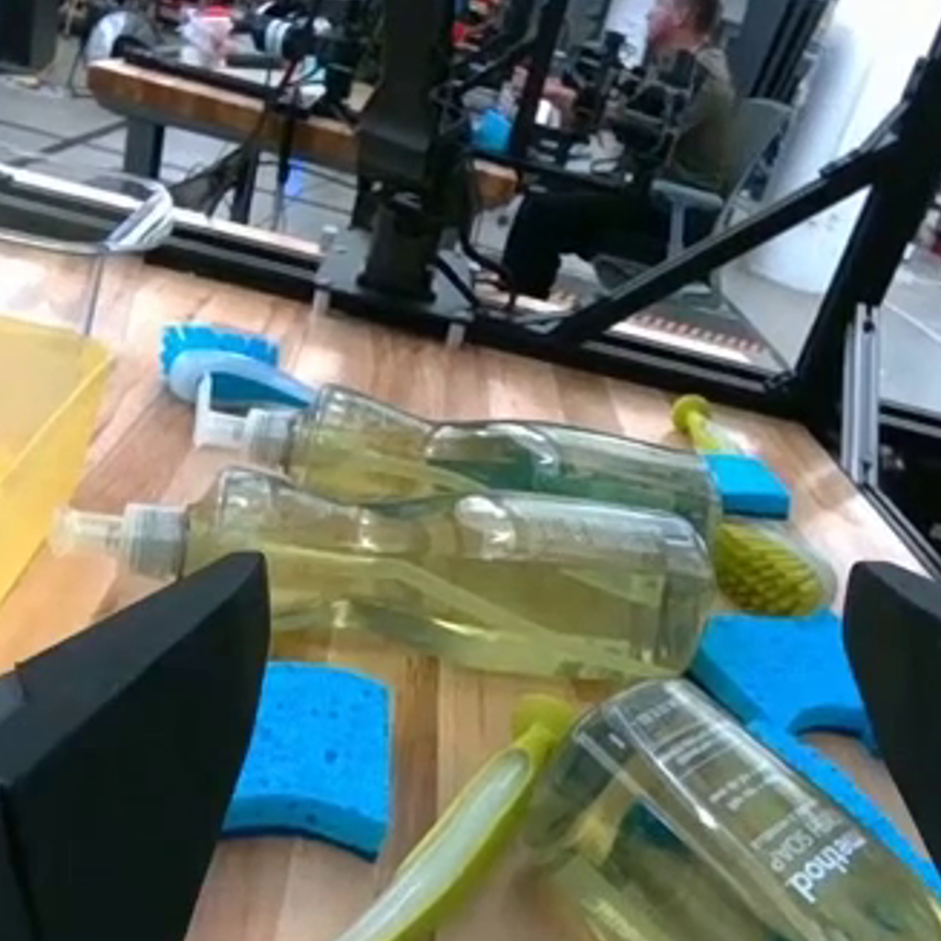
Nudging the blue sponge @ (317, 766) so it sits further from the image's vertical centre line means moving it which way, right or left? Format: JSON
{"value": "left"}
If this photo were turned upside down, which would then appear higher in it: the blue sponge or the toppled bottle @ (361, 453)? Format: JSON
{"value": "the blue sponge"}
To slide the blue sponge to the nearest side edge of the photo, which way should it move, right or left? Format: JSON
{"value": "left"}
